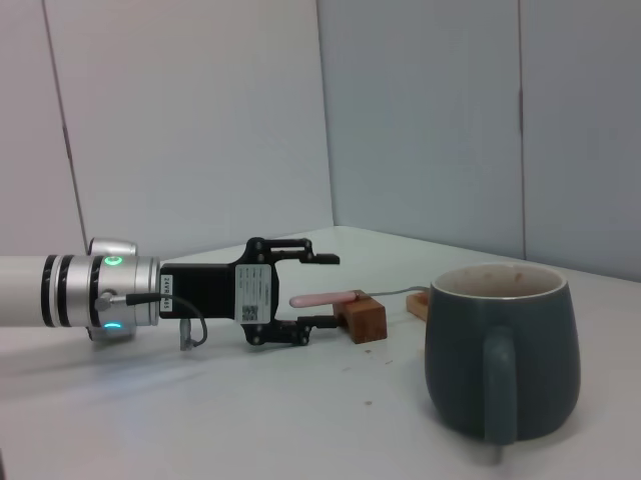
For the cup, the width is 8.6 centimetres.
The estimated depth of the cup from the camera is 31.0 centimetres.
